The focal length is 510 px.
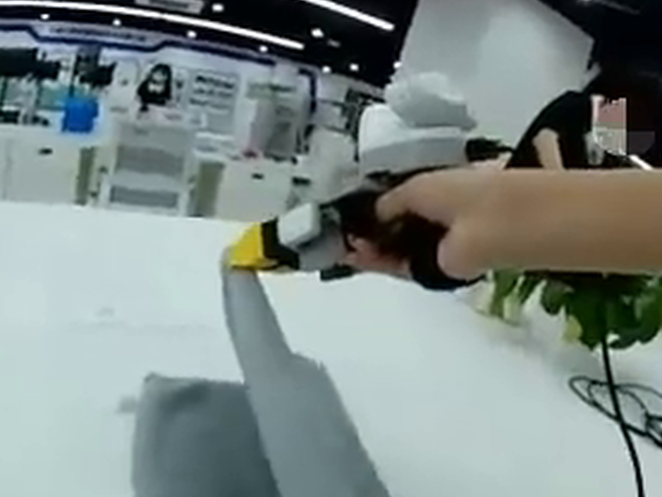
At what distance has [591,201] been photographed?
224mm

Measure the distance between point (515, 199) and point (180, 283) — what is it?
0.552 metres

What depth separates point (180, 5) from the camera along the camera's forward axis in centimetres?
592.4

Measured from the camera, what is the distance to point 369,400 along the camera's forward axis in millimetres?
504

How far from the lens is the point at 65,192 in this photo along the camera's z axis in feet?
8.061

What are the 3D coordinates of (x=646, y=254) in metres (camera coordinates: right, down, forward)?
(0.149, -0.005, 0.210)

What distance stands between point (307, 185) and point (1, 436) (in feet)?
9.426

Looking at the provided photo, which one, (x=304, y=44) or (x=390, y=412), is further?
(x=304, y=44)

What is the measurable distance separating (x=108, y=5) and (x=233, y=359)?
6.752 m

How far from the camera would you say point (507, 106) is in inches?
134.21

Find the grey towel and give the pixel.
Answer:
(311, 479)

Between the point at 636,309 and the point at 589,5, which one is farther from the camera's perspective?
the point at 589,5

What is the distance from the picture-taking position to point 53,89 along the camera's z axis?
5.046 m

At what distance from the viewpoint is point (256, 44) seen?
635.2 centimetres

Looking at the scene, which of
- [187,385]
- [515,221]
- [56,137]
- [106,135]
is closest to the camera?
[515,221]

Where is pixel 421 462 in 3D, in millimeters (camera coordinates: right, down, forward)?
(79, 186, 412)

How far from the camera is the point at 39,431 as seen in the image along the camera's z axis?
0.319 m

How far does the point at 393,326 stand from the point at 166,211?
7.293ft
